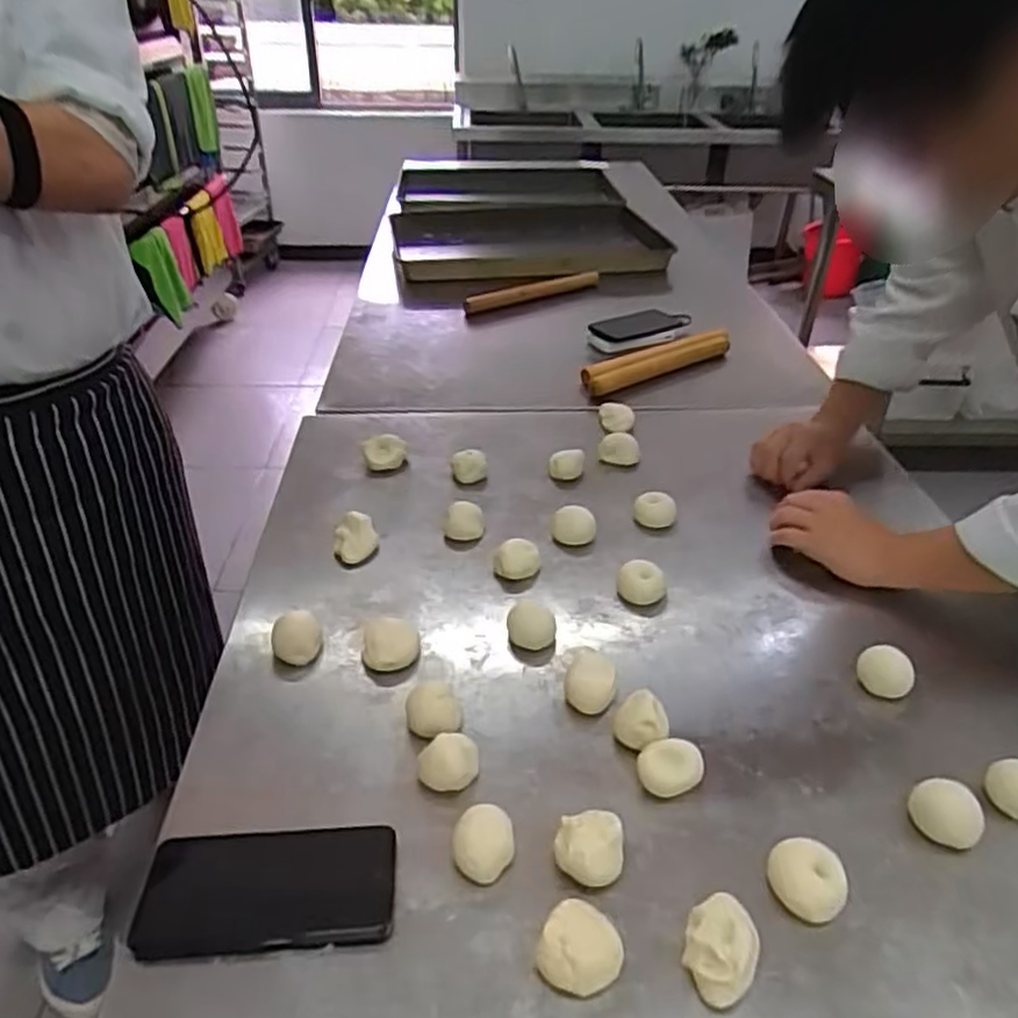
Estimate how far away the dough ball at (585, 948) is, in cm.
48.6
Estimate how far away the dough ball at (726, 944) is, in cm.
48.5
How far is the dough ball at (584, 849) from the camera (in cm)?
54.0
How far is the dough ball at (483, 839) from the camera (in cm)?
54.5
